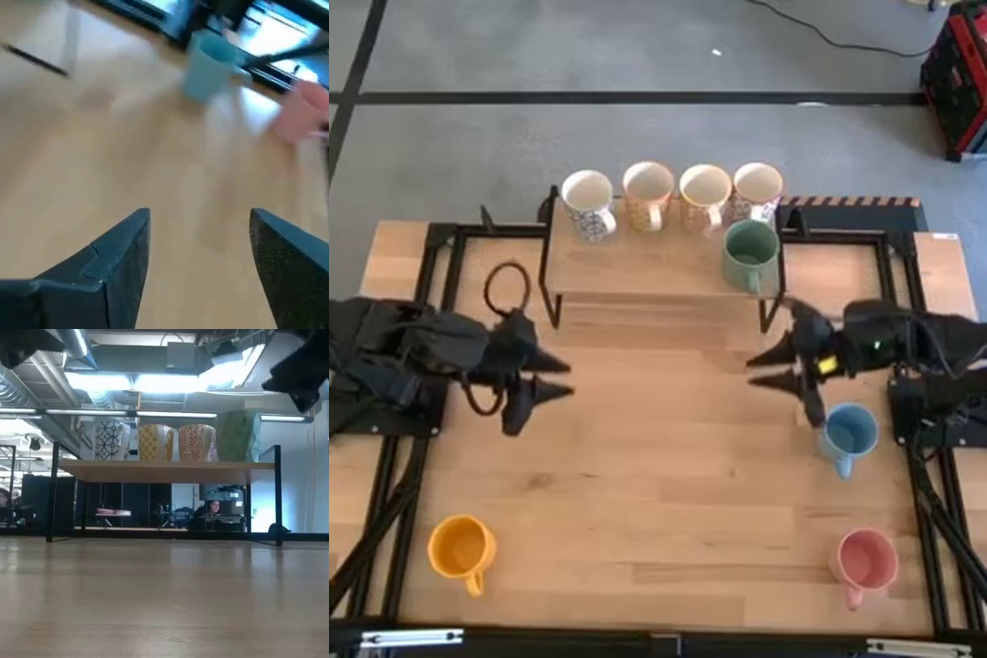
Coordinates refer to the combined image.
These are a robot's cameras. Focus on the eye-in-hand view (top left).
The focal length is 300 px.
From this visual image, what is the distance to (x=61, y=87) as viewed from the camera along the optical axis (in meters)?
0.478

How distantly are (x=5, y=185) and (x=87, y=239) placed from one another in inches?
4.71

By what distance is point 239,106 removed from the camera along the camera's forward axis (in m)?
0.606

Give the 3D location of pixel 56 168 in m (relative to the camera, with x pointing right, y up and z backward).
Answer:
(-0.143, -0.005, -0.394)

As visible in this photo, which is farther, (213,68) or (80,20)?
(80,20)

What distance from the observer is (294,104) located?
533 mm

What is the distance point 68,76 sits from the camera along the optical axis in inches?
19.62

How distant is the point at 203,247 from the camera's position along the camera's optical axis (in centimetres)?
39.6

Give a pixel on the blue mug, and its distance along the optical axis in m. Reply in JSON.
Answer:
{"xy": [208, 68], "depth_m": 0.505}

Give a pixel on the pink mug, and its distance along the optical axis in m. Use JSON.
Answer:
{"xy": [304, 108], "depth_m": 0.521}

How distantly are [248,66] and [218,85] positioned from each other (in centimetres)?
17.7

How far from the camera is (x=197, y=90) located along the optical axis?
55.0 cm

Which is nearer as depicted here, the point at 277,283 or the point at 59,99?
the point at 277,283

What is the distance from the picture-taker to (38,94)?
0.455 m

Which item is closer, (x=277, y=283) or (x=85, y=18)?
(x=277, y=283)

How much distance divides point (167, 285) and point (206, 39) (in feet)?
1.380

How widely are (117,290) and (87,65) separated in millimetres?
521

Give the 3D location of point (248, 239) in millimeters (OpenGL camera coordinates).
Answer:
(122, -110, -426)

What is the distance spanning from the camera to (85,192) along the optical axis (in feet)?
1.269
